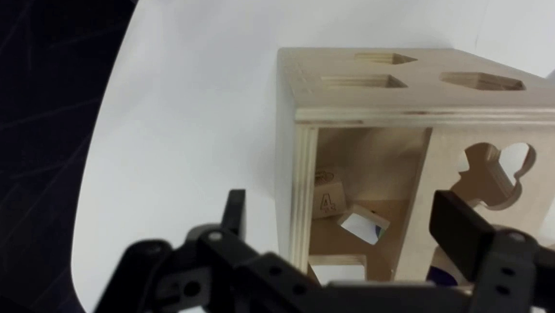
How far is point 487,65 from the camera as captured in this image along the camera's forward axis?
0.24 metres

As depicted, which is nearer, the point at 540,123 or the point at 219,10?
the point at 540,123

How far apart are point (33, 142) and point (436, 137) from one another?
4.767 feet

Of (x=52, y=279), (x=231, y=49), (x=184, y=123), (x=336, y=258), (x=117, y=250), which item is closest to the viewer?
(x=336, y=258)

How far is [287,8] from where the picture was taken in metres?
0.27

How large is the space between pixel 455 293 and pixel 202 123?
0.25 meters

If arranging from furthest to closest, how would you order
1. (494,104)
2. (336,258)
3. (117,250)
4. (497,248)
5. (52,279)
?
(52,279), (117,250), (336,258), (494,104), (497,248)

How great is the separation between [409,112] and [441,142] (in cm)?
2.9

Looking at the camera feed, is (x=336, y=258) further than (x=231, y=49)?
No

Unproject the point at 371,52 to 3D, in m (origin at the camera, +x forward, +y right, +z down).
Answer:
(0.266, 0.070, -0.077)

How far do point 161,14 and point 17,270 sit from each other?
176.1 cm

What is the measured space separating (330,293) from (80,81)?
4.279 feet

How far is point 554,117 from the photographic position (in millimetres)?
165

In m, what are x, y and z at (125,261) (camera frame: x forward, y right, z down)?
(0.101, -0.044, 0.030)

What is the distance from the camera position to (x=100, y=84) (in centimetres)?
117.5

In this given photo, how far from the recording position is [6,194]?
1.36m

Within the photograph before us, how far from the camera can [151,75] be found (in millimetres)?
284

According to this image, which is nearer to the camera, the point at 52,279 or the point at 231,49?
the point at 231,49

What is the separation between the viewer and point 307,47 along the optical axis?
279 millimetres

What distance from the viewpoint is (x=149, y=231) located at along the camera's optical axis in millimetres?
354

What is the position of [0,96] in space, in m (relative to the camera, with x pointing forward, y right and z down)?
(1.187, -0.937, -0.201)

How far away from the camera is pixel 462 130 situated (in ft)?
0.56
